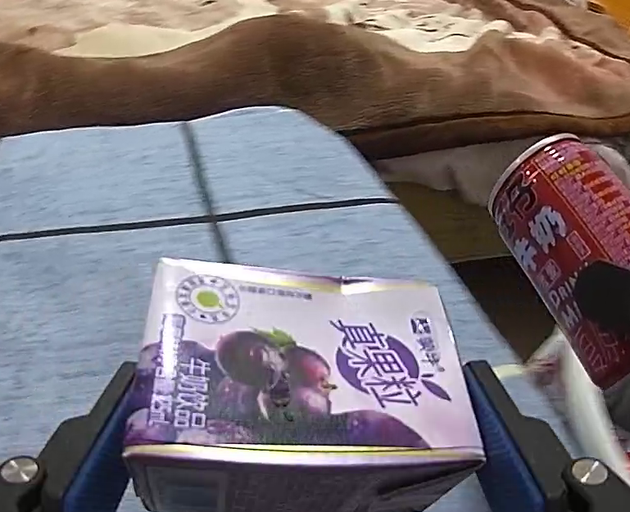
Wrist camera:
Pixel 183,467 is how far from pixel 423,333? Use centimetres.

Around 6.1 centimetres.

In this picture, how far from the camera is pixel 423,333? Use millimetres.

Around 113 millimetres.

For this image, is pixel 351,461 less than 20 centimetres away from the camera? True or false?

True.

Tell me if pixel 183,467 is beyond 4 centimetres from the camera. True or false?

True.

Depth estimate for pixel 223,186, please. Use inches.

Around 13.4 inches.

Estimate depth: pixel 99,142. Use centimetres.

Around 35.7 centimetres.

